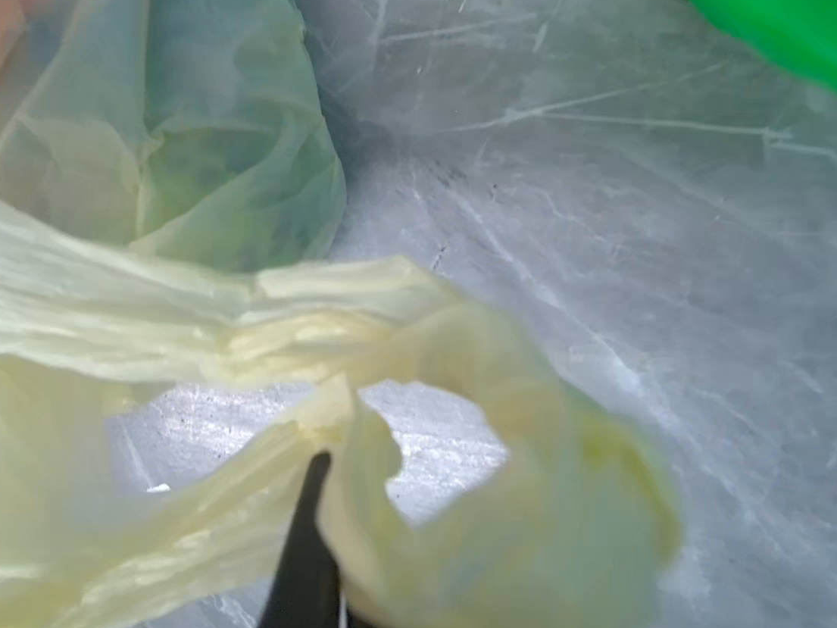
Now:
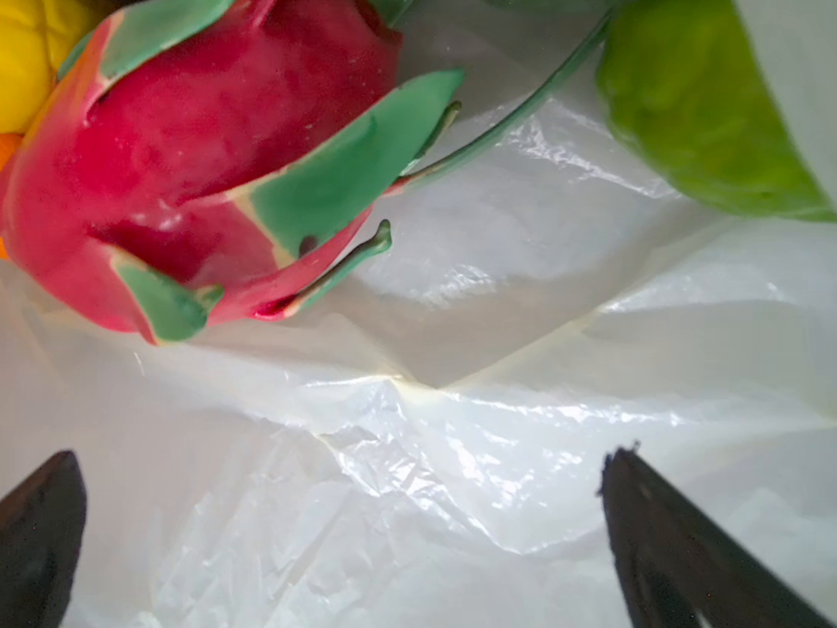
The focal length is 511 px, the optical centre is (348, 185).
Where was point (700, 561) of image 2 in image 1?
on the gripper
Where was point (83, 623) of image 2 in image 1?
out of view
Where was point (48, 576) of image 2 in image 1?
on the gripper
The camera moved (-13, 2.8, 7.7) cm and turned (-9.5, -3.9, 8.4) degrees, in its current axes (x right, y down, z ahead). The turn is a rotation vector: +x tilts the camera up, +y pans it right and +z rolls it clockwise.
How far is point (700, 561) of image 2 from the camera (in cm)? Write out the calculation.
In image 1: it moves with the camera, so can't triangulate
Depth by eye: about 6.9 cm
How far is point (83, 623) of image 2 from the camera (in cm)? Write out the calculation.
In image 1: out of view, so can't triangulate
Depth by eye: about 30.8 cm
